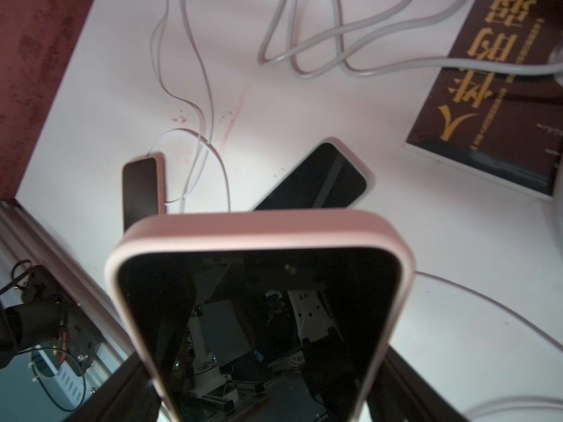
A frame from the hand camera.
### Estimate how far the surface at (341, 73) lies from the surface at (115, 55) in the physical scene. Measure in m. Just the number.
0.388

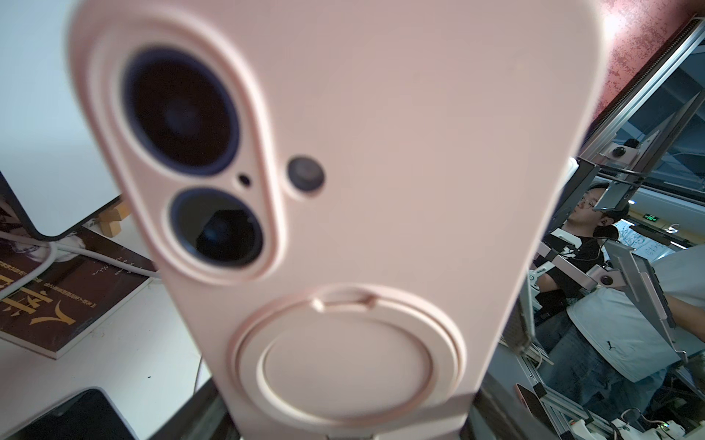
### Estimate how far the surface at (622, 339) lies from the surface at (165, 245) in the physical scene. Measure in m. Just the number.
1.719

